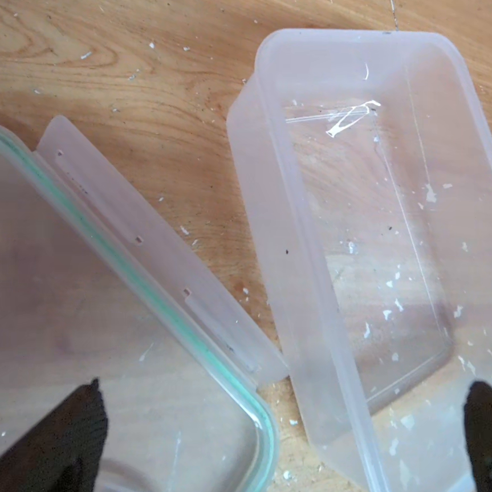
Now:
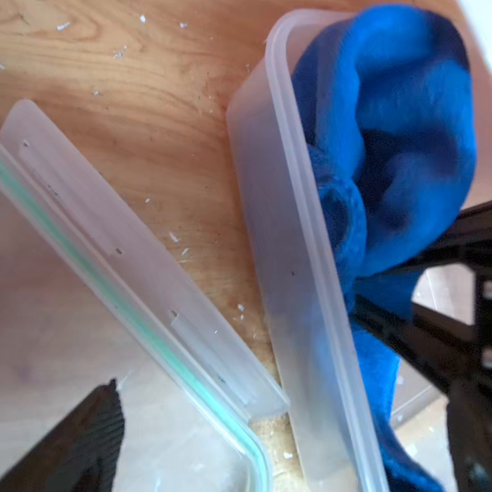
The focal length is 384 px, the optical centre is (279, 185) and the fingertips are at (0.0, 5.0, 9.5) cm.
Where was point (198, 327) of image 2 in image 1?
[208, 304]
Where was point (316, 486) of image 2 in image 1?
[320, 450]
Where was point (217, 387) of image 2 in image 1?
[227, 357]
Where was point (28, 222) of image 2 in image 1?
[63, 218]
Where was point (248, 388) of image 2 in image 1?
[254, 356]
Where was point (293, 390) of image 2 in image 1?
[294, 361]
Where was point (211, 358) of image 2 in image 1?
[220, 330]
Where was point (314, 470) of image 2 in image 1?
[318, 436]
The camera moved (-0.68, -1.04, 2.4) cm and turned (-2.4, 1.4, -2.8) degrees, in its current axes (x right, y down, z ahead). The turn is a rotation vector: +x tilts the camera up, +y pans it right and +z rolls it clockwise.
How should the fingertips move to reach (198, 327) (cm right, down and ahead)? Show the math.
Same point in image 1: (208, 304)
Lens distortion: small
Corrected for the turn = (208, 304) rotated by (2.4, -1.4, 2.8) degrees = (194, 283)
Parallax in y = 283 - 327 = -44 px
Pixels from centre = 283 - 185 = 98 px
Depth = (focal length * move down - pixels from centre * move ahead) / parallax = (384 * (-1.04) - 98 * 2.4) / (-44) = (-399.36 - 235.2) / (-44) = -634.56 / (-44) = 14.4 cm
Right of the camera: about -3.1 cm
Down from the camera: about 5.0 cm
Offset = (right, down, depth) - fingertips = (-3.1, 5.0, 14.4) - (0.0, 5.0, 9.5) = (-3.1, 0.0, 4.9) cm
Between the fingers? no
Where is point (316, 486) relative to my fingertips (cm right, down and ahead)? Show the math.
Same point in image 1: (320, 450)
Lens distortion: small
Corrected for the turn = (320, 450) rotated by (2.4, -1.4, 2.8) degrees = (297, 428)
Parallax in y = 428 - 486 = -58 px
Pixels from centre = 428 - 185 = 243 px
Depth = (focal length * move down - pixels from centre * move ahead) / parallax = (384 * (-1.04) - 243 * 2.4) / (-58) = (-399.36 - 583.2) / (-58) = -982.56 / (-58) = 16.9 cm
Right of the camera: about 1.6 cm
Down from the camera: about 12.4 cm
Offset = (right, down, depth) - fingertips = (1.6, 12.4, 16.9) - (0.0, 5.0, 9.5) = (1.6, 7.4, 7.4) cm
Between the fingers? no
